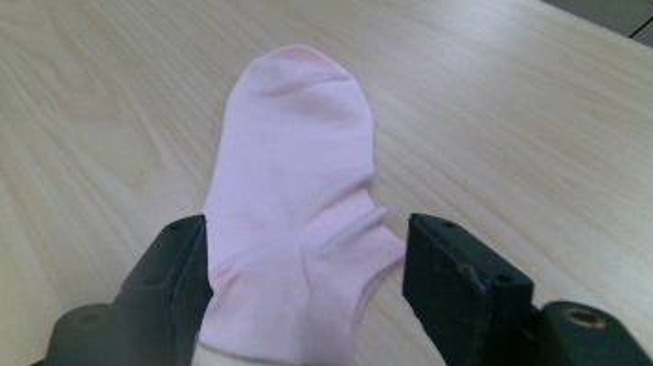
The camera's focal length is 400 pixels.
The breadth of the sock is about 8 centimeters.
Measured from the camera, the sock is 18 centimeters away.
